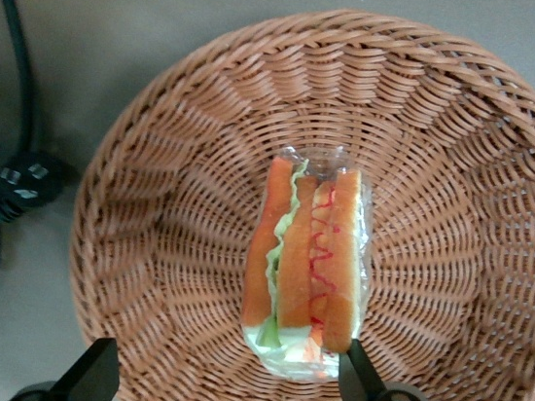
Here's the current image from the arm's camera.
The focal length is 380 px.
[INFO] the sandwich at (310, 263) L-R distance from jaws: Right 3.3 centimeters
